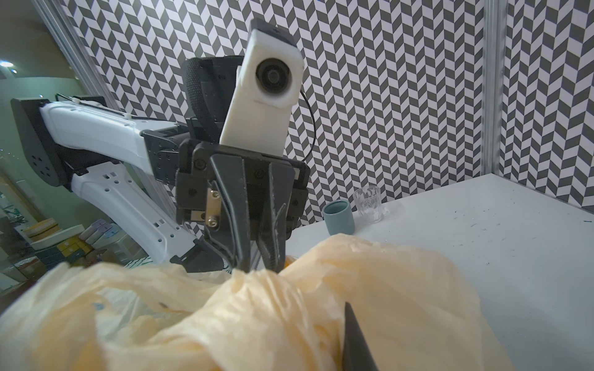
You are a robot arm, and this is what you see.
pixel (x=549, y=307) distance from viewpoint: 28.5 centimeters
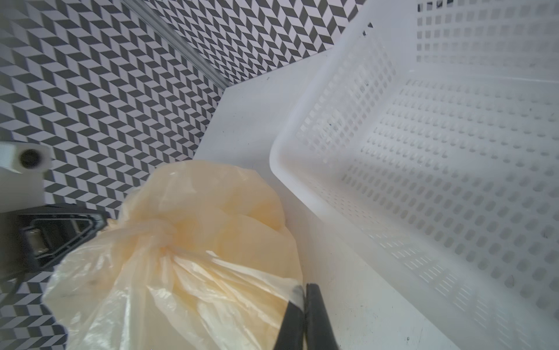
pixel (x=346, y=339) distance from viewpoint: 21.0 centimeters
